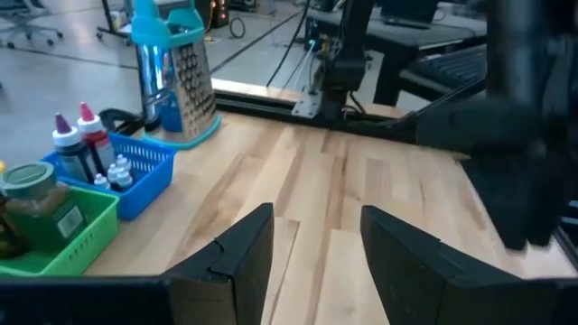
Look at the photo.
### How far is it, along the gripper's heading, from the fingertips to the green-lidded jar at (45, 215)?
Approximately 16.3 cm.

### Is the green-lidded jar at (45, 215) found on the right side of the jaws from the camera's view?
No.

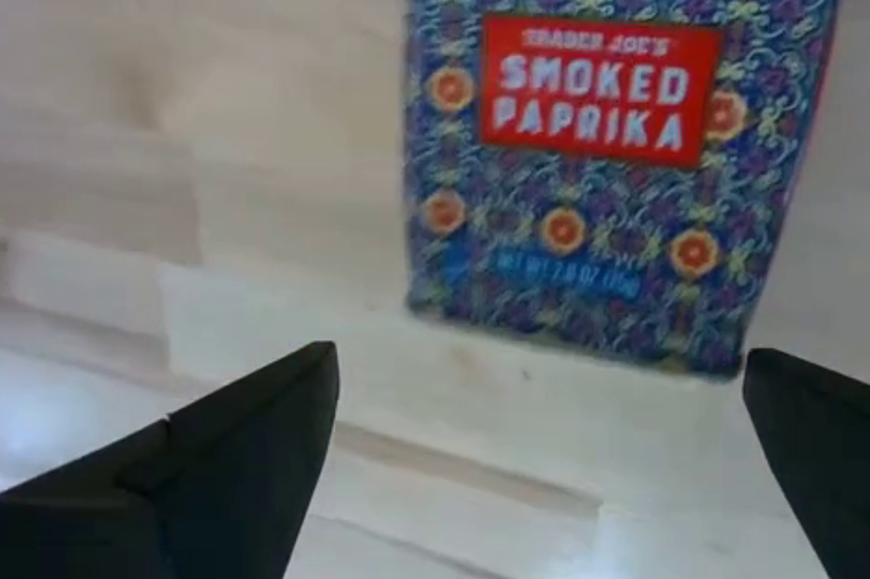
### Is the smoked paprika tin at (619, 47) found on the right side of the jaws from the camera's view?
Yes.

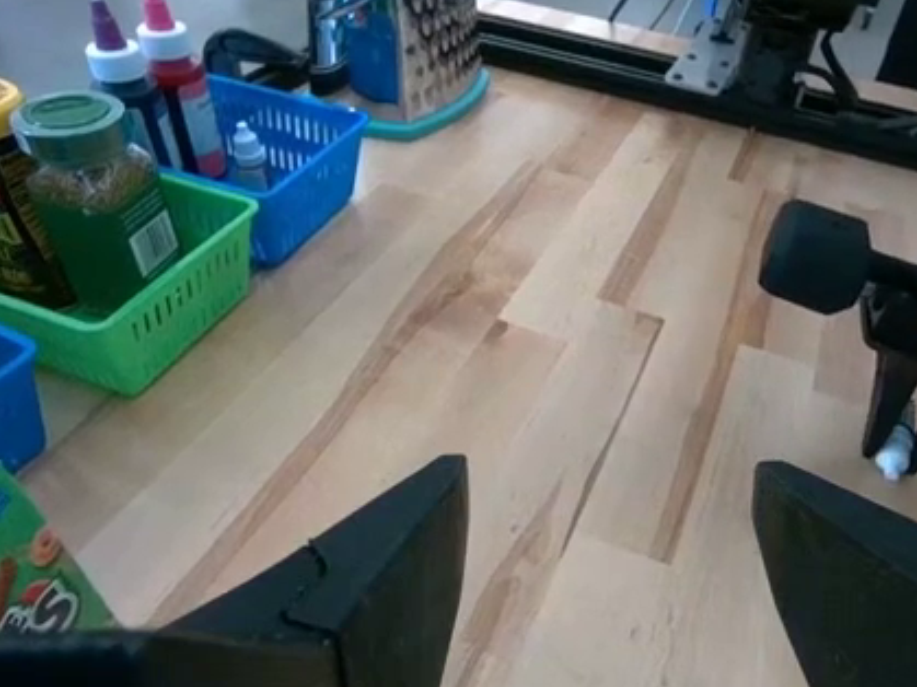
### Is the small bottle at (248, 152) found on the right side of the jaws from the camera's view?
No.

